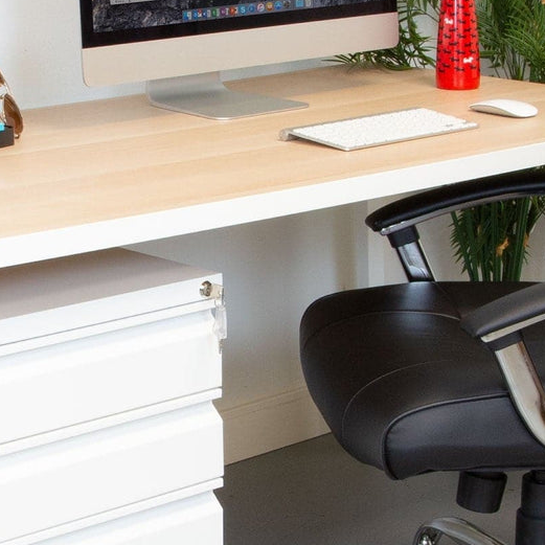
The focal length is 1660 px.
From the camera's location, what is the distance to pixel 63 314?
1.98m

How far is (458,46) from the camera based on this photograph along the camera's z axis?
294cm

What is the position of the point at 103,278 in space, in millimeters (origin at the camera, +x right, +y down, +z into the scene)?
(-216, 8, 2112)

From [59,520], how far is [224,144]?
26.1 inches

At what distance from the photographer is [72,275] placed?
2.12 m

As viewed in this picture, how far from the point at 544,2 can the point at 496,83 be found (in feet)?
0.90

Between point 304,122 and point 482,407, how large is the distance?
694mm

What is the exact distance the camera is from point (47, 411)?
199cm

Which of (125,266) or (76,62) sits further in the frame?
(76,62)

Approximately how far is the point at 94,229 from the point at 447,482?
1.45m

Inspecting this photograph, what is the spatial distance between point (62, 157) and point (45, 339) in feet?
1.50

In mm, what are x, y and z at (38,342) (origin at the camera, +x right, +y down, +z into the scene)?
(-279, 84, 1966)

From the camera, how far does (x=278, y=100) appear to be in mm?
2750

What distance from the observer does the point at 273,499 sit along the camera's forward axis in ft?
10.2

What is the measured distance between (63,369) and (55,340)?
1.5 inches

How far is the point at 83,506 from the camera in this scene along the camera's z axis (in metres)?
2.04

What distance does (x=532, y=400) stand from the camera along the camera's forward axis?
6.66 ft

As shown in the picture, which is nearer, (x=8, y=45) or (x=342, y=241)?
(x=8, y=45)

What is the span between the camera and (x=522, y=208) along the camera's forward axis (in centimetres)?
322

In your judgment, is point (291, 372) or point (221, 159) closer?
point (221, 159)

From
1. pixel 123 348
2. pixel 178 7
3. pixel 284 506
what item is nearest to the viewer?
pixel 123 348

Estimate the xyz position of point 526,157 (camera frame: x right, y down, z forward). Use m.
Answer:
(0.37, -0.17, 2.45)

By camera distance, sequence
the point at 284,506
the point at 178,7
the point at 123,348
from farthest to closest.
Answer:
1. the point at 284,506
2. the point at 178,7
3. the point at 123,348
